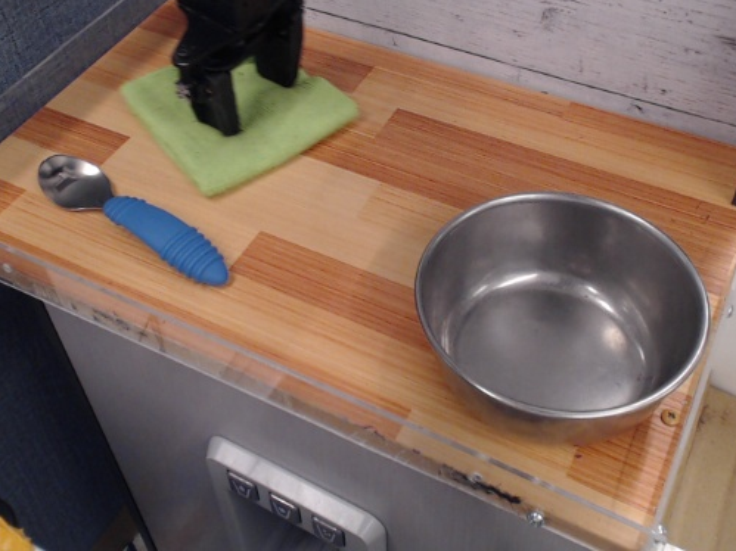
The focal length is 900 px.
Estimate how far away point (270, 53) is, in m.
0.54
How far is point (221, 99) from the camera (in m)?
0.49
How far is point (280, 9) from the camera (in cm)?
52.0
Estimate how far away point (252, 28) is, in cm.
48.7
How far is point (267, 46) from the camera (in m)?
0.54
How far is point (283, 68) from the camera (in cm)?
54.5
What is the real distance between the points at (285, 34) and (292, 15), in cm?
1.3
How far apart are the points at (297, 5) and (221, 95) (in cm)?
7.8
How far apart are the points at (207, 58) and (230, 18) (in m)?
0.03
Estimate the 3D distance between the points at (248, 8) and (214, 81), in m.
0.04
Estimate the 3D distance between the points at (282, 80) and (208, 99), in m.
0.07
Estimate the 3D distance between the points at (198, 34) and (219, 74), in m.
0.02
